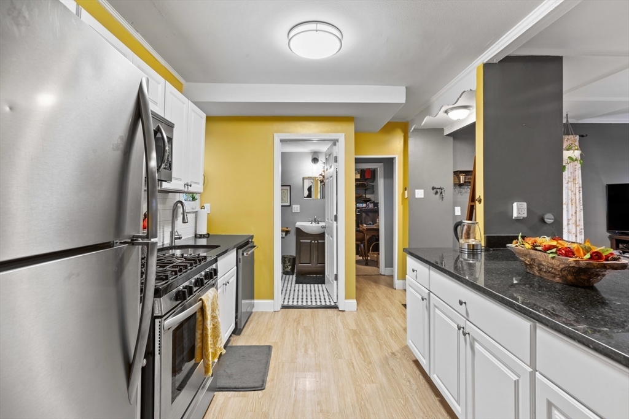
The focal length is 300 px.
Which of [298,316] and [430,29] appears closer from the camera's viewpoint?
[430,29]

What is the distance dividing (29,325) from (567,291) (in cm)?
171

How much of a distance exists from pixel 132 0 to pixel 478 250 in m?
2.80

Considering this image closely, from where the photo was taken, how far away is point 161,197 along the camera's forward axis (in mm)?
2625

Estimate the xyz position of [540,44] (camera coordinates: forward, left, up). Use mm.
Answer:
(2287, -1718, 1254)

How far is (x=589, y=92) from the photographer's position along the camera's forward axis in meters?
3.31

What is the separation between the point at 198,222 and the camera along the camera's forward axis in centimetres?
322

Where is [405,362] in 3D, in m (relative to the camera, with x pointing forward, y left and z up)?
(2.34, -0.71, -1.19)

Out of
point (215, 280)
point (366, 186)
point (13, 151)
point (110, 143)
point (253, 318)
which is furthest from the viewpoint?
point (366, 186)

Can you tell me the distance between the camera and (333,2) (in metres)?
1.86

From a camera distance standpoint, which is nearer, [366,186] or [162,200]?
[162,200]

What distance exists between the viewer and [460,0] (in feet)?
6.07

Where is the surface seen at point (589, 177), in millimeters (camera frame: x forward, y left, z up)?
(4375, -4000, 464)

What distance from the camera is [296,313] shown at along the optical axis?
136 inches

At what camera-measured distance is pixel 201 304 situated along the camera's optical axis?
1.62 metres

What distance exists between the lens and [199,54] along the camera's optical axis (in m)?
2.50

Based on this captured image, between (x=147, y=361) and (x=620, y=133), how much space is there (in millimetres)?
6224

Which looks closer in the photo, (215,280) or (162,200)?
(215,280)

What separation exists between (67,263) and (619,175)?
6.17m

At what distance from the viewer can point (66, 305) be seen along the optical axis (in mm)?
670

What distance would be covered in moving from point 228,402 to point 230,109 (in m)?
2.71

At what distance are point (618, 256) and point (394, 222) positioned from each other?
351 cm

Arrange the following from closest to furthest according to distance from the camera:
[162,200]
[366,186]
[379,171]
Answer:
[162,200] → [379,171] → [366,186]
